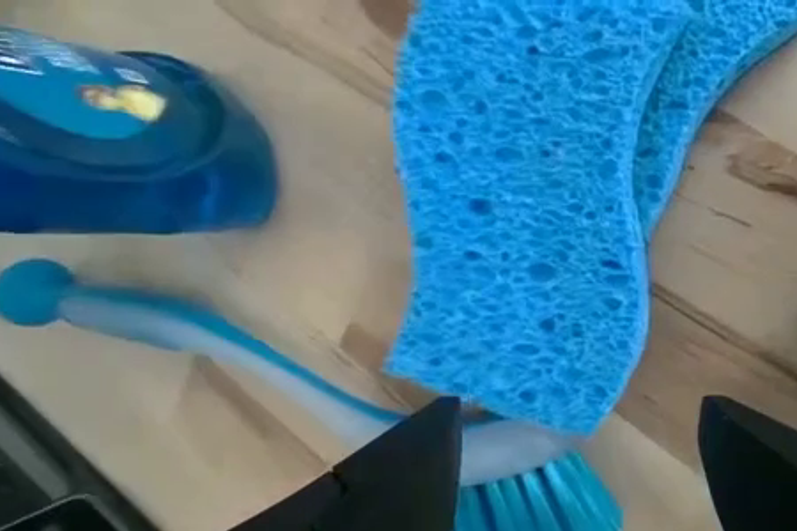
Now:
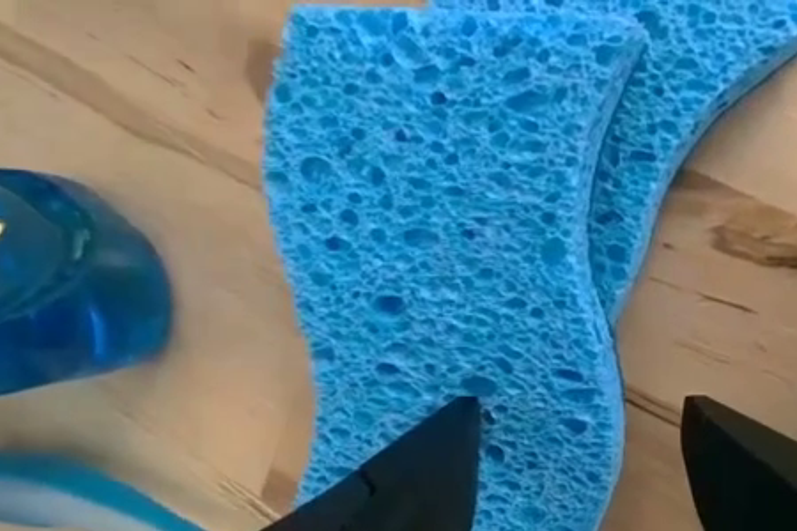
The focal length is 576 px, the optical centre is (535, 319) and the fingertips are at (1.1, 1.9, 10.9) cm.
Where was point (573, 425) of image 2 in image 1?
[611, 303]
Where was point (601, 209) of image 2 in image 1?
[642, 146]
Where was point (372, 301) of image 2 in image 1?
[466, 202]
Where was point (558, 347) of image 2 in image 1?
[605, 242]
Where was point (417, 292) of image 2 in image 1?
[501, 197]
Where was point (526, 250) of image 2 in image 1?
[588, 167]
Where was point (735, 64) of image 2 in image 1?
[755, 34]
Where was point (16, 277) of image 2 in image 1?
[175, 143]
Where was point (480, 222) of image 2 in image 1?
[555, 144]
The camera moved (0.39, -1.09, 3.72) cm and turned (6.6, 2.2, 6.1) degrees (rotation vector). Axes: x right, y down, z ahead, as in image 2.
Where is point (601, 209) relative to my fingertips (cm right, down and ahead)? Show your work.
Same point in image 1: (642, 146)
Lens distortion: small
Without the rotation = (642, 146) rotated by (-6.6, -2.2, -6.1) degrees = (602, 208)
Disparity in x = 602 - 601 = 1 px, too small to triangulate
Depth ≈ 10.7 cm
Right of the camera = (x - centre x) · depth / focal length = (601 - 535) · 10.7 / 576 = 1.2 cm
Down from the camera = (y - centre y) · depth / focal length = (209 - 319) · 10.7 / 576 = -2.0 cm
From the fingertips = (right, down, depth) - fingertips = (1.2, -2.0, 10.7) - (1.1, 1.9, 10.9) = (0.1, -3.9, -0.2) cm
Between the fingers? no
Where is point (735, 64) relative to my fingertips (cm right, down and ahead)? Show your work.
Same point in image 1: (755, 34)
Lens distortion: small
Without the rotation = (755, 34) rotated by (-6.6, -2.2, -6.1) degrees = (694, 96)
Disparity in x = 694 - 735 = -41 px
Pixels from centre = 694 - 535 = 159 px
Depth = (focal length · move right - pixels from centre · move ahead) / disparity = (576 · 0.39 - 159 · 3.72) / (-41) = (224.64 - 591.48) / (-41) = -366.84 / (-41) = 8.9 cm
Right of the camera = (x - centre x) · depth / focal length = (735 - 535) · 8.9 / 576 = 3.1 cm
Down from the camera = (y - centre y) · depth / focal length = (64 - 319) · 8.9 / 576 = -3.9 cm
From the fingertips = (right, down, depth) - fingertips = (3.1, -3.9, 8.9) - (1.1, 1.9, 10.9) = (2.0, -5.8, -2.0) cm
Between the fingers? no
